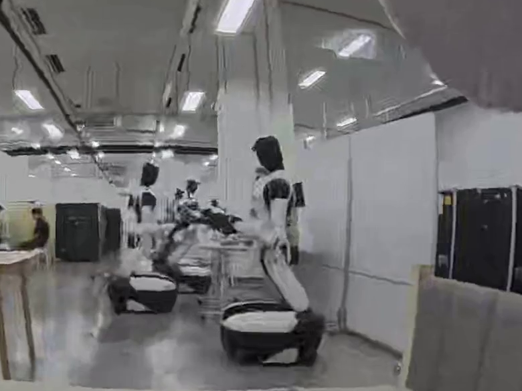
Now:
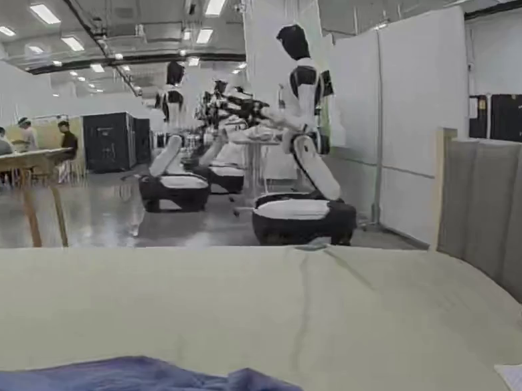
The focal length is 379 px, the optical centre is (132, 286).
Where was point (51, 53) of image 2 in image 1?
[30, 135]
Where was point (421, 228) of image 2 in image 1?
[387, 333]
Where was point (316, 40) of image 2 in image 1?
[289, 147]
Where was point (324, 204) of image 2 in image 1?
[292, 316]
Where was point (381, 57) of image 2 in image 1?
[351, 161]
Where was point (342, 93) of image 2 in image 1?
[312, 203]
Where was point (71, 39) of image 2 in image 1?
[51, 124]
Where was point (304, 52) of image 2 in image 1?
[278, 164]
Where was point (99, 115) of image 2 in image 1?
[72, 204]
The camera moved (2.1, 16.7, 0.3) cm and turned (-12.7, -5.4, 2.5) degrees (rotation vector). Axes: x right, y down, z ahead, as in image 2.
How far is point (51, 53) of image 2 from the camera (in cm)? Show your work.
In image 1: (30, 135)
Lens distortion: too large to triangulate
Depth by eye ≈ 742.2 cm
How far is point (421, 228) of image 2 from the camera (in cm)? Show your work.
In image 1: (387, 333)
Lens distortion: too large to triangulate
Depth by eye ≈ 228.2 cm
